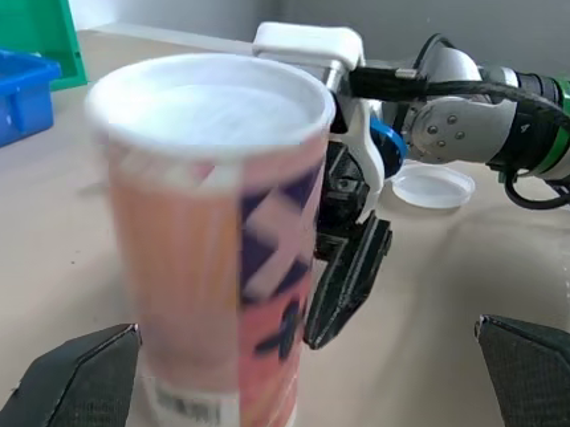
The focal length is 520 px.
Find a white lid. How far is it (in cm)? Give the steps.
Position in the image: (203, 106)
Endpoints: (86, 106), (333, 106)
Apparent size = 333 − 86 = 247 px
True size ≈ 6.8 cm
Depth = focal length × true size ÷ apparent size = 520 × 6.8 ÷ 247 = 14.3 cm
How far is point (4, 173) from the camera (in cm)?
42.5
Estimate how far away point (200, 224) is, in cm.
13.8
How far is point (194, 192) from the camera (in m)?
0.13
